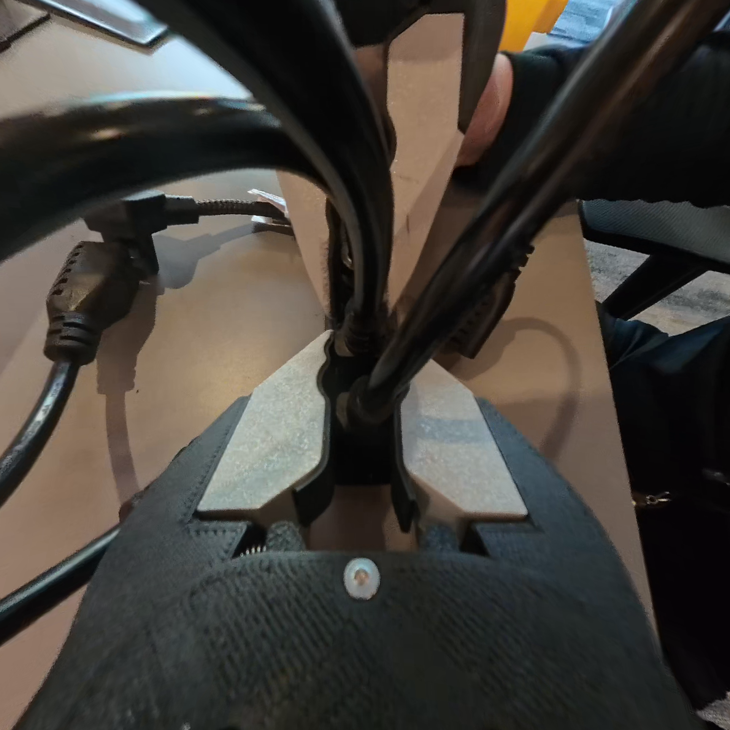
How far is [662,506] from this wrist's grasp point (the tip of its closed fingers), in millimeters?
292

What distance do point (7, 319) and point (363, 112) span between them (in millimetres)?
225

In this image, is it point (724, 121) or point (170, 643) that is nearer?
point (170, 643)

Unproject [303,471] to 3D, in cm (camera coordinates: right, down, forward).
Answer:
(-1.4, 2.5, 7.2)

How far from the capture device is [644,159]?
218mm

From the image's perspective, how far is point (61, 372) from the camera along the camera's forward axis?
125 millimetres

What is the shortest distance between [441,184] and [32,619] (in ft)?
0.528

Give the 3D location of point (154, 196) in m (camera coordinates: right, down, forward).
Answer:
(-0.109, -0.088, 0.159)

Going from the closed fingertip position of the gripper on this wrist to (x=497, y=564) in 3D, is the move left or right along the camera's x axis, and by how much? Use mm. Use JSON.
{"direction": "right", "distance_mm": 23}

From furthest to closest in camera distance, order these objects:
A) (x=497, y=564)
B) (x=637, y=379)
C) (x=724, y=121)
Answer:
(x=637, y=379), (x=724, y=121), (x=497, y=564)

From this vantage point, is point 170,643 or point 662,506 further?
point 662,506

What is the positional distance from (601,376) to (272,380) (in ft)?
0.672

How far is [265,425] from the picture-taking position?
0.276 ft

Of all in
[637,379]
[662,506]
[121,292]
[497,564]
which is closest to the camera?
[497,564]

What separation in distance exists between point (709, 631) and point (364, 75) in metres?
0.470

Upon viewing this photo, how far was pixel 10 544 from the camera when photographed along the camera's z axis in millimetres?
128

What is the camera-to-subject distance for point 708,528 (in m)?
0.232

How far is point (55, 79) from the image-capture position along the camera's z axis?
0.776 ft

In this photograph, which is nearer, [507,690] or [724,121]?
[507,690]

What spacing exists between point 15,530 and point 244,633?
0.525 ft

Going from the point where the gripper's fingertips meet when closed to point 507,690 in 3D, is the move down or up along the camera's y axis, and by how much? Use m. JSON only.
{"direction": "down", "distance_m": 0.056}

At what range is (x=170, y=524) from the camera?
0.061 m

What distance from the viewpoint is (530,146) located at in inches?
1.44

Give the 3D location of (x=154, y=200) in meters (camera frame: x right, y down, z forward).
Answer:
(-0.110, -0.086, 0.160)

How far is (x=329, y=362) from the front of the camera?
113mm

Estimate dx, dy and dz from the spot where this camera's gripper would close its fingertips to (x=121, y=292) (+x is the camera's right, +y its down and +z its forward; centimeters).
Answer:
(-12.5, -2.2, 0.5)

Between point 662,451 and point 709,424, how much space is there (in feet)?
0.125
